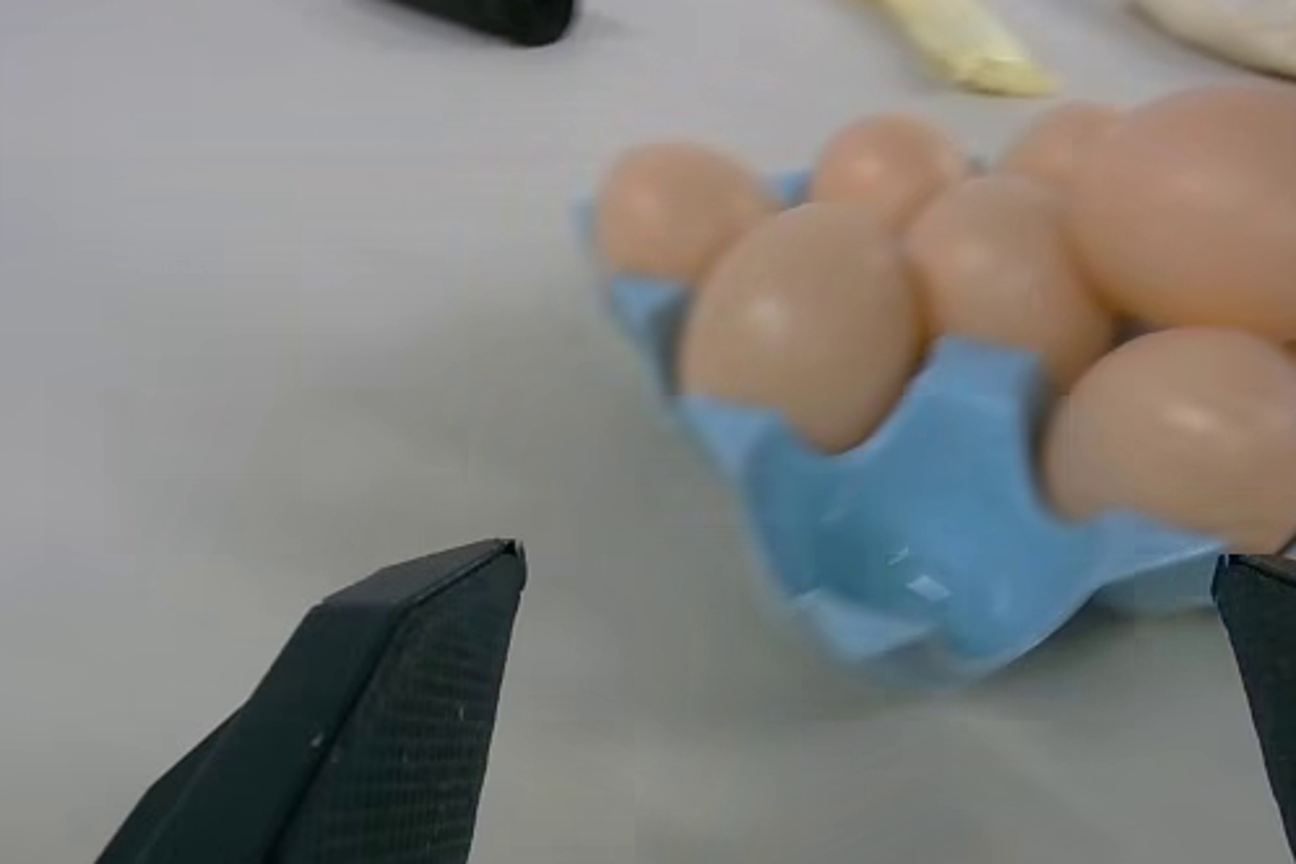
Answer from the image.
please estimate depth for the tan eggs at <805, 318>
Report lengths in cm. 17.0 centimetres
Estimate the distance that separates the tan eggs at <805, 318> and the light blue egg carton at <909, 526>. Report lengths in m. 0.039 metres
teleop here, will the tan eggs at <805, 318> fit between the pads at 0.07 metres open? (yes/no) Yes
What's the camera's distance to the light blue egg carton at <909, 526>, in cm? 16.3 centimetres
